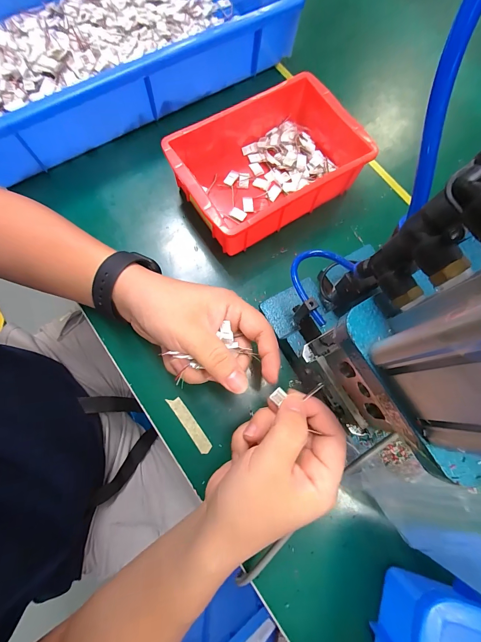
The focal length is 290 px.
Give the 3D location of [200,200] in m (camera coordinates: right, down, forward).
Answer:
(-0.039, -0.118, 0.285)

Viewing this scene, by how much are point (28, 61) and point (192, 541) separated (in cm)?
50.8

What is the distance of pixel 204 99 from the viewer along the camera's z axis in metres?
0.38

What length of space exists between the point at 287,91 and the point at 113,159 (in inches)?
8.56

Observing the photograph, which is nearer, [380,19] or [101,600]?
[101,600]

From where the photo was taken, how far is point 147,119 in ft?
1.18

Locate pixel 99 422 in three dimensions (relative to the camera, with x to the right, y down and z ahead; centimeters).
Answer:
(-21.7, 15.6, 44.9)

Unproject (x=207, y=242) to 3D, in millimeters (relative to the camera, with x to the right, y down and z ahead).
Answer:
(-39, -91, 339)

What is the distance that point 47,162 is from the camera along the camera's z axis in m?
0.33

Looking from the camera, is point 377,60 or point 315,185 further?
point 377,60

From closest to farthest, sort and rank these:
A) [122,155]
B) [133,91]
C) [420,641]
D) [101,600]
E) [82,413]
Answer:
[420,641], [101,600], [133,91], [122,155], [82,413]

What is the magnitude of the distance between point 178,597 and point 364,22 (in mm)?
716

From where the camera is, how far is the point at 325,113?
1.115 feet

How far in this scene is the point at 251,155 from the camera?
35.9 cm

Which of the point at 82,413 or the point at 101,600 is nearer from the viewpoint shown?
the point at 101,600

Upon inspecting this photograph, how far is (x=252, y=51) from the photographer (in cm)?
34.9

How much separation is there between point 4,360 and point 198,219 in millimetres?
275

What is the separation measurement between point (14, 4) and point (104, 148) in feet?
0.75

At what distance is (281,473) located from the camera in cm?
18.8

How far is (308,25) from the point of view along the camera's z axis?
0.42 meters

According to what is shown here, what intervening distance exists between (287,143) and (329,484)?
365 mm

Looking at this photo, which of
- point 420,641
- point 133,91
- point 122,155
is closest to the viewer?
point 420,641

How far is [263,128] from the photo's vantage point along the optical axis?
0.35 metres
